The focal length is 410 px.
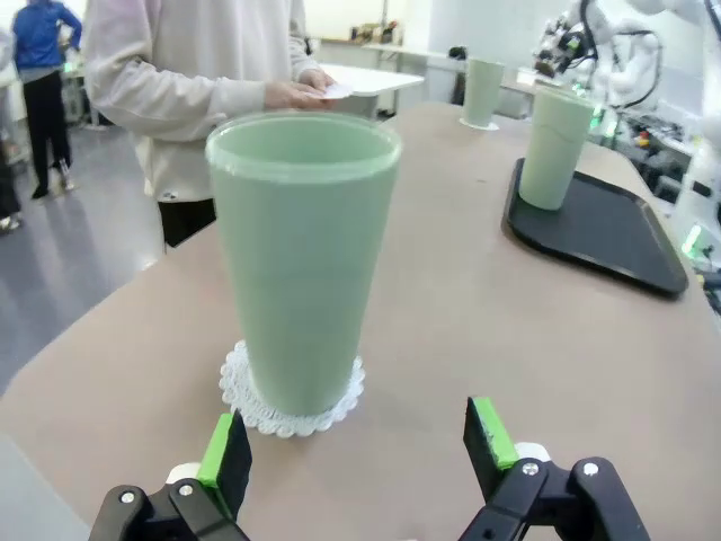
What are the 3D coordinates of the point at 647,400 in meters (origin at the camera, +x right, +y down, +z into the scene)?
(0.240, 0.105, 0.273)

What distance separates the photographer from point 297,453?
0.224 metres

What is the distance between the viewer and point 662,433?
0.806 ft

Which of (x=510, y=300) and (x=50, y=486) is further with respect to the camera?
(x=510, y=300)

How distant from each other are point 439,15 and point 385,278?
4.200 metres

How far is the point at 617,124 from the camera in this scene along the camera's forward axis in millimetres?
2137

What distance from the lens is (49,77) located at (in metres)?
1.887

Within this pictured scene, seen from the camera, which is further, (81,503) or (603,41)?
(603,41)

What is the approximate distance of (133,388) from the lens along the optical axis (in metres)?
0.241

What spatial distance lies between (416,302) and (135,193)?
8.344ft

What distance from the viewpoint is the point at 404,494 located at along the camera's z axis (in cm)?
21.0

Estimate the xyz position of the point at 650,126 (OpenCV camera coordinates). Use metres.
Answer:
(2.016, -1.038, 2.207)

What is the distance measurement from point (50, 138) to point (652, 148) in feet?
12.951

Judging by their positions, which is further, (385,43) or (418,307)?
(385,43)

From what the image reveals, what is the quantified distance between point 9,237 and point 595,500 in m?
2.801

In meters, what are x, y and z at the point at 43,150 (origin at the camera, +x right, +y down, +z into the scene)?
(-2.162, -0.851, 2.079)

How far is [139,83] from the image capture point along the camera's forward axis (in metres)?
0.473

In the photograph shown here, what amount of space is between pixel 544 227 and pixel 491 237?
0.305 ft

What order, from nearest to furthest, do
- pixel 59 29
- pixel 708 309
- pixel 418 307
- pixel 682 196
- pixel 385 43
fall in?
pixel 418 307 < pixel 708 309 < pixel 682 196 < pixel 59 29 < pixel 385 43

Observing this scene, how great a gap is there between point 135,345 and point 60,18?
293.3 cm

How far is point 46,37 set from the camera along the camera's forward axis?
68.22 inches

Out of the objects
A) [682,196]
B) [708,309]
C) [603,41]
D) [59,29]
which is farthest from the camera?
[59,29]

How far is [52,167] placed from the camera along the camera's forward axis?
2303 mm
